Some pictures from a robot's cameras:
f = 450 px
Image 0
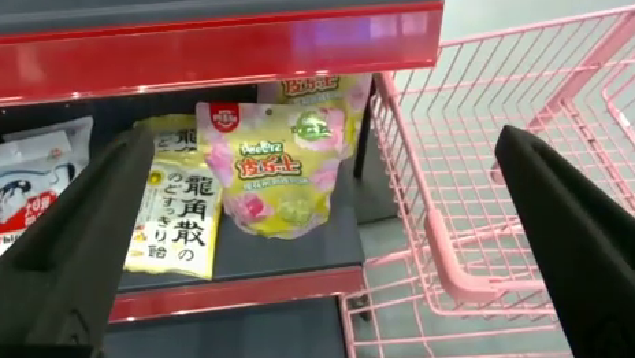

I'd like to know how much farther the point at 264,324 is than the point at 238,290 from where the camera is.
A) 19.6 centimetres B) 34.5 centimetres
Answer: B
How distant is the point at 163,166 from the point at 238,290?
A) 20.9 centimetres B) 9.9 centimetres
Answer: A
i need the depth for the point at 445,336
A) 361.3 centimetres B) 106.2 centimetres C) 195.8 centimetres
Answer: B
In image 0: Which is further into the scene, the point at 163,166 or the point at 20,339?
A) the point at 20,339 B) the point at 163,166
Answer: B
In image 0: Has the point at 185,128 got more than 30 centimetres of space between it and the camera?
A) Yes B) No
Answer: A
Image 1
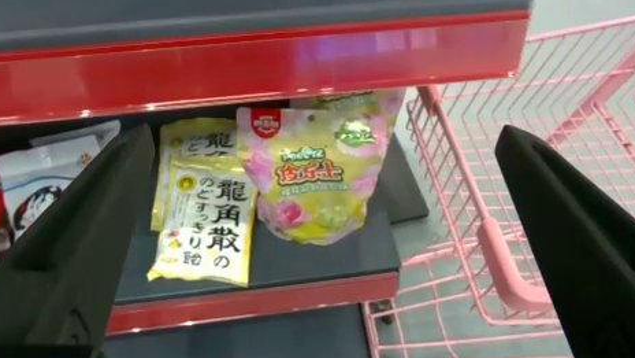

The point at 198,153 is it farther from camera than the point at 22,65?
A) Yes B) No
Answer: A
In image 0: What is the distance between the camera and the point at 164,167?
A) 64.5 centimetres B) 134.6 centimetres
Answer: A
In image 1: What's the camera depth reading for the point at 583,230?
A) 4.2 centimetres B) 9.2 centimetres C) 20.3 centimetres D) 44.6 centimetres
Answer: B
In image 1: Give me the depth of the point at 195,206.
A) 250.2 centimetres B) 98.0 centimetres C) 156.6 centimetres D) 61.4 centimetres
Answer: D
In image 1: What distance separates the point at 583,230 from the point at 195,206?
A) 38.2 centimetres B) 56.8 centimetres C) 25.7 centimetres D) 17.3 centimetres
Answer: B
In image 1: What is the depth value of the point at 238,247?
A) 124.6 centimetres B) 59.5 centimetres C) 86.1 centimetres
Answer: B
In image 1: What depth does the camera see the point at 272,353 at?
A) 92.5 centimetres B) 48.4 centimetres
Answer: A
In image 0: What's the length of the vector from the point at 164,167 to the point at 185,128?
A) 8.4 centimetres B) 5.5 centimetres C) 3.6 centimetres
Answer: A
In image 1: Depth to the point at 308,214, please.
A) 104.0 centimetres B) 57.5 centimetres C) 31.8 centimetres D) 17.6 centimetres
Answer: B
